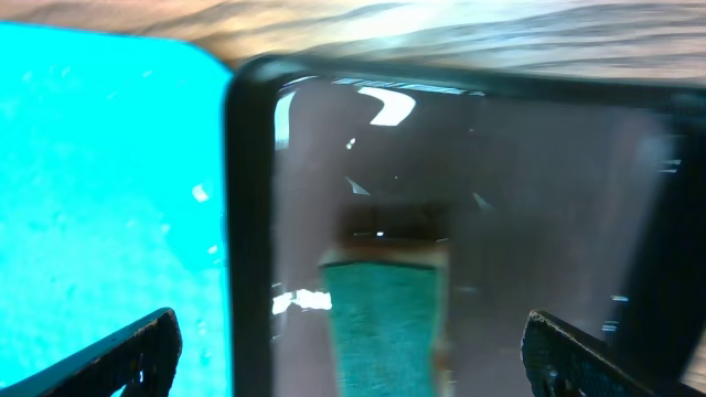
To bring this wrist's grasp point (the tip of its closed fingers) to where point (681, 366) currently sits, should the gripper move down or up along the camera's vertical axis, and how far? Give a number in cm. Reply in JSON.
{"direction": "down", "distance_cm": 2.8}

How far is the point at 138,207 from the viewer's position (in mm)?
213

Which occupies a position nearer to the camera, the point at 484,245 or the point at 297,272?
the point at 484,245

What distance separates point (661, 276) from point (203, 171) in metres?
0.218

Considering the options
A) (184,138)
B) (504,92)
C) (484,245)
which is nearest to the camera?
(504,92)

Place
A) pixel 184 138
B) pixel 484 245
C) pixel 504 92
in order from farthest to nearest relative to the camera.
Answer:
pixel 184 138 → pixel 484 245 → pixel 504 92

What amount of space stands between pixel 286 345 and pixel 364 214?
0.100 metres

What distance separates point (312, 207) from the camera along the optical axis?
0.184 metres

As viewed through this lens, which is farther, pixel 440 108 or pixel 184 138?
pixel 184 138

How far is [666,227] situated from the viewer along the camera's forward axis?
0.144 metres

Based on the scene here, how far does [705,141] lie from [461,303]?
0.117 metres

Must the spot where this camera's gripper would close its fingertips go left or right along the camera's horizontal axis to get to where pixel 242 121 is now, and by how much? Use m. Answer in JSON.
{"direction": "left", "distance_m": 0.045}

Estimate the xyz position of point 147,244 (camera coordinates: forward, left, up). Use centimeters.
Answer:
(22.0, 12.5, -2.9)

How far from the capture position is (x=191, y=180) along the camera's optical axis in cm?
19.8

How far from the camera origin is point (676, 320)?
0.442 feet

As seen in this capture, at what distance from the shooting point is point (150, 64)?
18.3cm

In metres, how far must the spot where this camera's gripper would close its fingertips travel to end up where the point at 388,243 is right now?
0.085

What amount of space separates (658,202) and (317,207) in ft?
0.487

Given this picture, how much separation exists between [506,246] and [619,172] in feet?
0.179

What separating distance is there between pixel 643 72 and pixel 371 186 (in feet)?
0.389

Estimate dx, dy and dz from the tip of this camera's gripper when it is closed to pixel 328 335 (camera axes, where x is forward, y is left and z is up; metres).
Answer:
(0.112, 0.012, -0.045)

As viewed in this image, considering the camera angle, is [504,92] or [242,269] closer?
[504,92]

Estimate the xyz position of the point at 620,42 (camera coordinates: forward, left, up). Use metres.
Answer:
(0.137, -0.105, 0.060)

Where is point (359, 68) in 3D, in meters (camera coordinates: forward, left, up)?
(0.161, -0.004, 0.058)

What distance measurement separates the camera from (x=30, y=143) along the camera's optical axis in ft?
0.712

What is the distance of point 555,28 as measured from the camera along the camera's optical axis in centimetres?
14.1

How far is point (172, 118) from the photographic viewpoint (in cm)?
19.0
